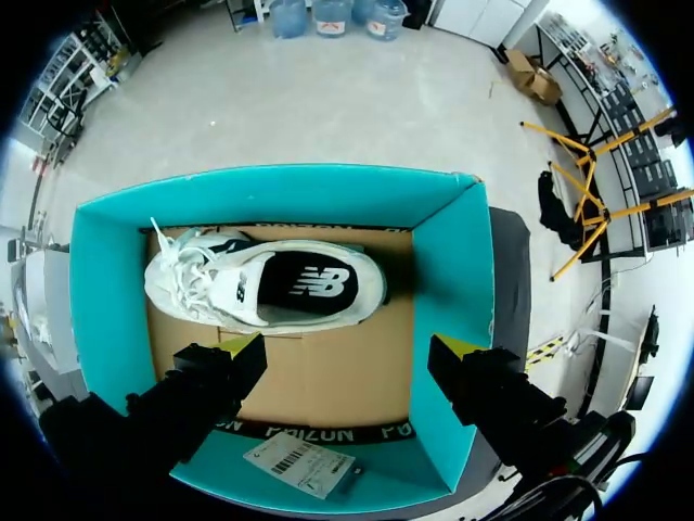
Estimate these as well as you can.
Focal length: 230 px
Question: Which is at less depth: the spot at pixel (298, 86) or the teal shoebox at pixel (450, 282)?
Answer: teal shoebox at pixel (450, 282)

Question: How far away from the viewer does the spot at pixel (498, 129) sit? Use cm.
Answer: 122

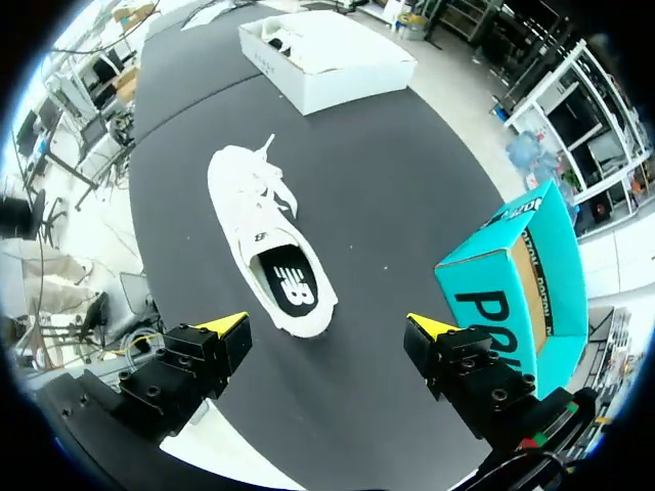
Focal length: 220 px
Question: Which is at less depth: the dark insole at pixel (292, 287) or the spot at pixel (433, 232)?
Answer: dark insole at pixel (292, 287)

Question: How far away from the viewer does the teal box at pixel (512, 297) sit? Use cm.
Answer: 18

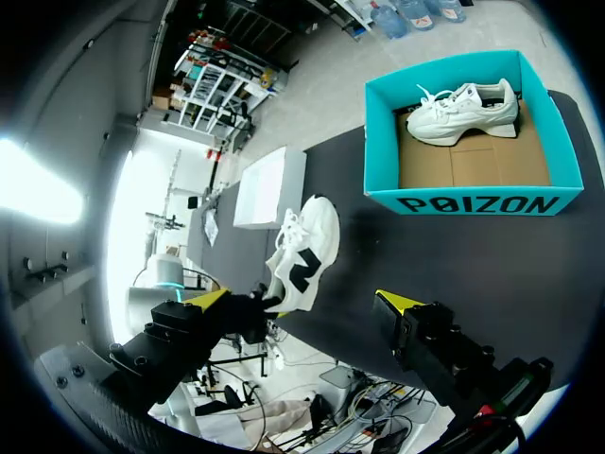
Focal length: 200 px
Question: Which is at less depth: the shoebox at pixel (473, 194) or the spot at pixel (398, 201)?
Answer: shoebox at pixel (473, 194)

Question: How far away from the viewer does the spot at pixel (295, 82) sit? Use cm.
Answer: 259

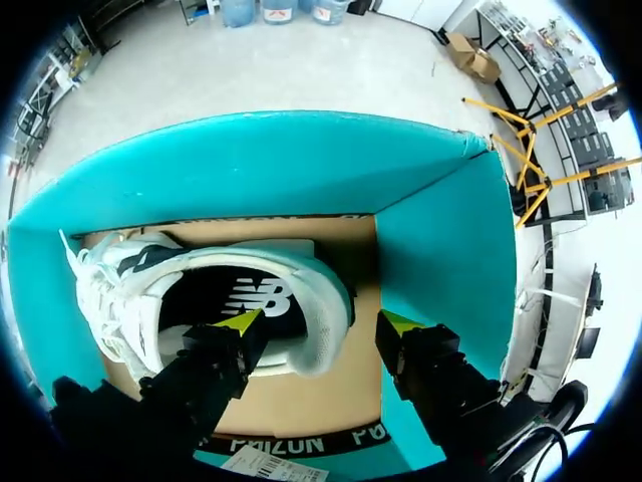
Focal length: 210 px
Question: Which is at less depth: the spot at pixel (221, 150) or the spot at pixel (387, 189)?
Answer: spot at pixel (221, 150)

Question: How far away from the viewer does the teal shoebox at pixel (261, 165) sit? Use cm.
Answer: 8

